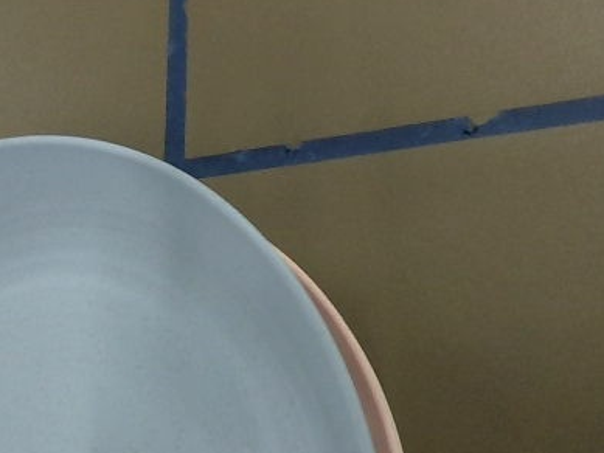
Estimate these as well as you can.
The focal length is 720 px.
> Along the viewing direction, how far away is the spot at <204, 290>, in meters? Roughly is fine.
The depth is 0.23 m.
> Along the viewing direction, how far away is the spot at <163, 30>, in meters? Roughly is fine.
The depth is 0.34 m.
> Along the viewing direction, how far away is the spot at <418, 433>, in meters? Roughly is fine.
The depth is 0.25 m.
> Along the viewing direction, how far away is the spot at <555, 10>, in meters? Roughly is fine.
The depth is 0.28 m.
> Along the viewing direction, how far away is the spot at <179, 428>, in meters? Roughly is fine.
The depth is 0.22 m.
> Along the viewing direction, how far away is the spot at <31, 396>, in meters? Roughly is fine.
The depth is 0.22 m.
